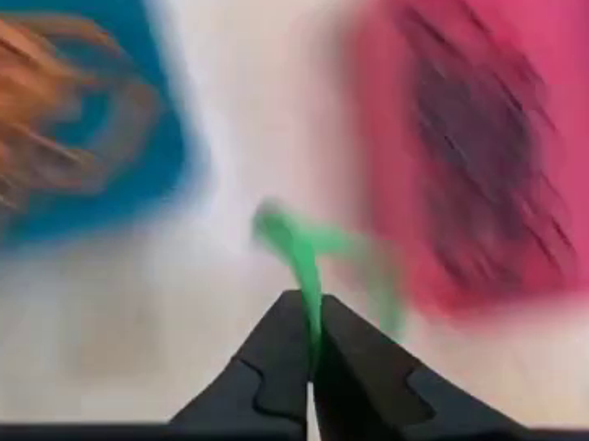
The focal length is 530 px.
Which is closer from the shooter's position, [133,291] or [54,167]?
[54,167]

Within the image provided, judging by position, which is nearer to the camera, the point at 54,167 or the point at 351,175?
the point at 54,167

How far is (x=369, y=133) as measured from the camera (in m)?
0.295

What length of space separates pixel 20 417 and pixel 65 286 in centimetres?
6.4

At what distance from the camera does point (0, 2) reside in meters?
0.225

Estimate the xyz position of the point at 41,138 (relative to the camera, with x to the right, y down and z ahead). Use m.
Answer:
(-0.115, -0.037, 0.233)

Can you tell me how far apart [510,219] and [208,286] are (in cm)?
16.9

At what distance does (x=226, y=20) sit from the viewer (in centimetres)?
28.5

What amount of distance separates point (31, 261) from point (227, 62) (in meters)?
0.143

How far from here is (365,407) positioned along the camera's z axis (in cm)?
7.0

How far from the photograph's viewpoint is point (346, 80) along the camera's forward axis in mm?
299

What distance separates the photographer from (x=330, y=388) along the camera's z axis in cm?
8.7

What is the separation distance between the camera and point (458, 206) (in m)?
0.289

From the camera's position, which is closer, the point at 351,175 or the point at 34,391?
the point at 34,391

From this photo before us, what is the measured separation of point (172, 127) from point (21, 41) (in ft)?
0.254

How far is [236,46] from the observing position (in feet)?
0.934

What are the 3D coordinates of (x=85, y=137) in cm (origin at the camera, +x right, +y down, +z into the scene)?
(-10.1, -4.0, 24.8)

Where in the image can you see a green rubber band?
[310, 253]
